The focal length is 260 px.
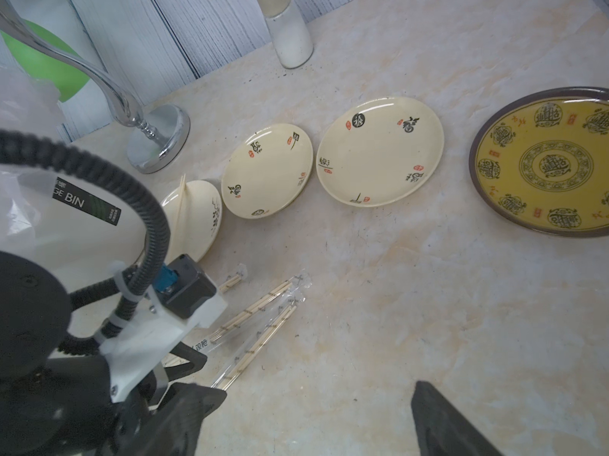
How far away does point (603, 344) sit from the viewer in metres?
0.184

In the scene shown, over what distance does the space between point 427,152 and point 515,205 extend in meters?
0.098

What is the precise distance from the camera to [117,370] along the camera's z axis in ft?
0.536

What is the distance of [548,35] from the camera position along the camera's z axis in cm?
29.5

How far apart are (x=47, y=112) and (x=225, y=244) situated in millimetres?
237

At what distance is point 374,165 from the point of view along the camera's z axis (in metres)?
0.312

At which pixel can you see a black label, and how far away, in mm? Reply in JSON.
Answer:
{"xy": [86, 201], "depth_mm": 355}

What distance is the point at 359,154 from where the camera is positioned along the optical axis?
0.326 metres

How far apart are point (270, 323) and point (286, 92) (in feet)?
1.108

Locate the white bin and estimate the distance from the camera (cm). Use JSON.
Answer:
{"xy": [66, 236], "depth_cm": 33.7}

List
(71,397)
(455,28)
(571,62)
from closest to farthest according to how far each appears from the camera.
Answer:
(71,397) < (571,62) < (455,28)

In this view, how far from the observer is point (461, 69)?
321 mm

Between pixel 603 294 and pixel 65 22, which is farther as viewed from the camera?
pixel 65 22

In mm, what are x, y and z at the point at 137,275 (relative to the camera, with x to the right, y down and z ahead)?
(-97, 26, 150)

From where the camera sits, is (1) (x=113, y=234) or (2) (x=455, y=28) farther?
(1) (x=113, y=234)

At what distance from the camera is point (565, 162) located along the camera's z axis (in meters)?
0.232

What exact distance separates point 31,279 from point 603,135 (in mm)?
408

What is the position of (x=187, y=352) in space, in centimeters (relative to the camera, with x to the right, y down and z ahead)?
(-11.3, 11.3, 24.4)

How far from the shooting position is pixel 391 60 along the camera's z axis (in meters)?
0.369
